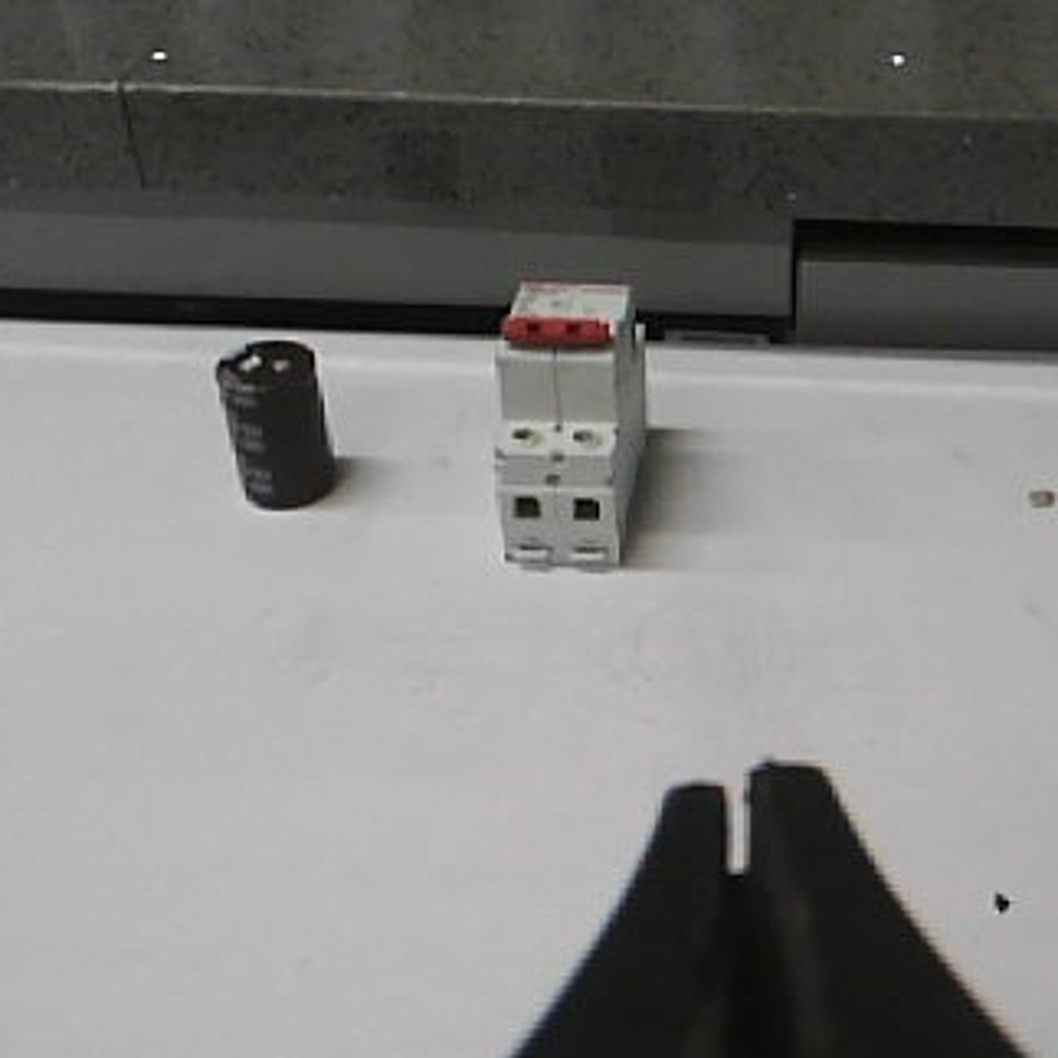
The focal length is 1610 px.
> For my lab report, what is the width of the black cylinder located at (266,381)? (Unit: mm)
27 millimetres
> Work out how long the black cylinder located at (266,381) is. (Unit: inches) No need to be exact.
2 inches
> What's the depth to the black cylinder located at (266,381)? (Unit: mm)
493 millimetres
